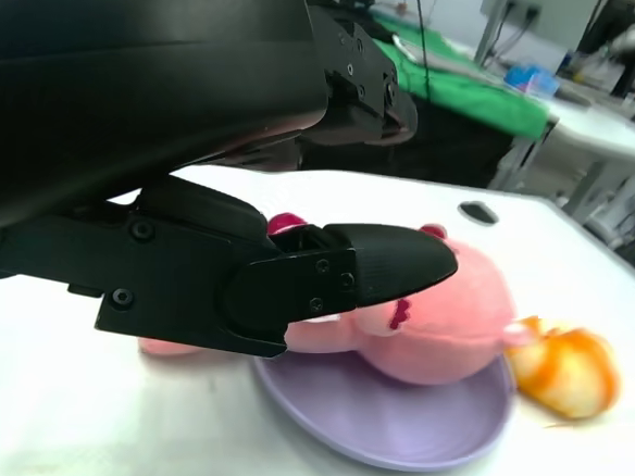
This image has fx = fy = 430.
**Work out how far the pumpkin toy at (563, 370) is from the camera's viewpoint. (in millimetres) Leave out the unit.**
330

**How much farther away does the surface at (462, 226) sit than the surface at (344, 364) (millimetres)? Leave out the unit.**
253

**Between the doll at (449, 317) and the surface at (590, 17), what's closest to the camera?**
doll at (449, 317)

